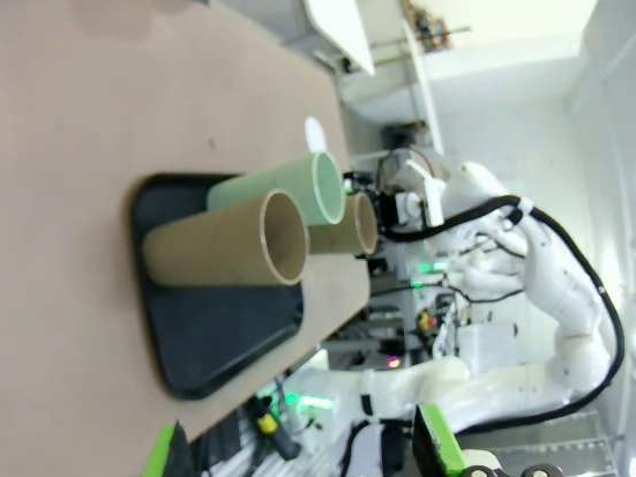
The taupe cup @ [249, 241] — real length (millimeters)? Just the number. 168
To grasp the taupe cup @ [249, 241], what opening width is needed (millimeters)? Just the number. 71
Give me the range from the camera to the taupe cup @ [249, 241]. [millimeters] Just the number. 350
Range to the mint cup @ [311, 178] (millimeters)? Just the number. 448
